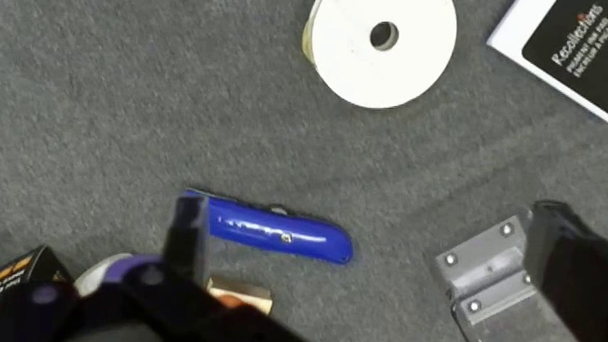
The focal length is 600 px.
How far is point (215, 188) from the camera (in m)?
0.47
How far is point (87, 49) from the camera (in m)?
0.42
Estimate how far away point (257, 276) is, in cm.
49.8
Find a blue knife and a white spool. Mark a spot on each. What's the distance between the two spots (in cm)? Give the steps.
Blue knife: pixel (267, 229), depth ≈ 46.6 cm
White spool: pixel (380, 33), depth ≈ 43.2 cm
Offset in the image plane ≈ 16.7 cm
Depth offset = 46.6 - 43.2 = 3.4 cm
Straight-line distance = √(offset in the image plane² + depth offset²) = √(16.7² + 3.4²) = 17.0 cm
